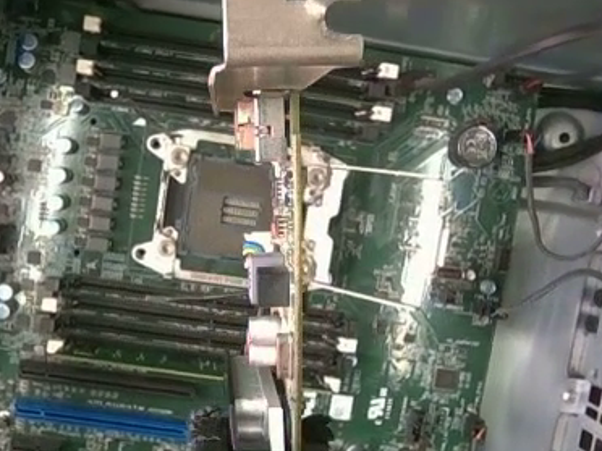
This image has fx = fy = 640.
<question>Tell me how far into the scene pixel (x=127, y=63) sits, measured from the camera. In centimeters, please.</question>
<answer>About 30.9 centimeters from the camera.</answer>
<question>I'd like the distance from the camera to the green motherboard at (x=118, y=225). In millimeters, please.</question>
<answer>315 millimeters from the camera.</answer>
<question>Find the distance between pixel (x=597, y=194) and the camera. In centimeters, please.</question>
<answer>That's 36.5 centimeters.</answer>
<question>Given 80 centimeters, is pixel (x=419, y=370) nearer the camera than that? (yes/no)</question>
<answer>yes</answer>
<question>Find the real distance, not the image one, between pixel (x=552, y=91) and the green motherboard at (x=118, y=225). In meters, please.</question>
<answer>Just about 0.235 meters.</answer>
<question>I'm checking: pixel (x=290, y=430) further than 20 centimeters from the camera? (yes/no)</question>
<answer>no</answer>
